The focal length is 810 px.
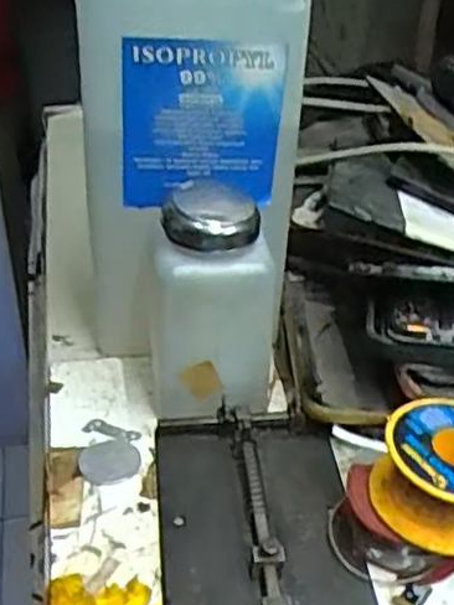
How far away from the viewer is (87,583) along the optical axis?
0.983ft

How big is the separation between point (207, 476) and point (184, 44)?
0.180m

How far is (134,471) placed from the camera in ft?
1.154

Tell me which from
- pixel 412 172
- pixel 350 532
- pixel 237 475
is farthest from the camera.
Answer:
pixel 412 172

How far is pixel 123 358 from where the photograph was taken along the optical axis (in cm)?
42.2

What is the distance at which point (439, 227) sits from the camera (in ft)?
1.287

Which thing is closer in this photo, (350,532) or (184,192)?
(350,532)

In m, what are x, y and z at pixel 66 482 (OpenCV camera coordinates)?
(-0.069, 0.078, 0.344)

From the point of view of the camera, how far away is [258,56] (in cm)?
34.4

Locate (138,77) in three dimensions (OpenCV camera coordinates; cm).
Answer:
(-3.6, -9.2, 34.7)

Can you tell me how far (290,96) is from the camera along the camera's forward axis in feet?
1.146

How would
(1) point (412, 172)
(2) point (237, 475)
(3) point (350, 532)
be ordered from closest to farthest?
(3) point (350, 532), (2) point (237, 475), (1) point (412, 172)

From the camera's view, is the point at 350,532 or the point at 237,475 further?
the point at 237,475

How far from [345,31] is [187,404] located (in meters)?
0.537

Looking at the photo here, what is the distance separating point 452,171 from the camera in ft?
1.299

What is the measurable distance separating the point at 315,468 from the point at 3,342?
51.18 inches

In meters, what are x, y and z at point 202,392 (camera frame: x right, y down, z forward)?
(-0.011, 0.042, 0.370)

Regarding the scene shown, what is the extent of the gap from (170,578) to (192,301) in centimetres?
11.4

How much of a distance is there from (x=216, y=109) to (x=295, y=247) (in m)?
0.115

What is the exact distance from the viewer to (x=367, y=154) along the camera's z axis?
42.9 centimetres

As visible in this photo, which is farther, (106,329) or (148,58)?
(106,329)

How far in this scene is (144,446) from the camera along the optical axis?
0.366 meters

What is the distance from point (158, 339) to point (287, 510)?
0.094 metres
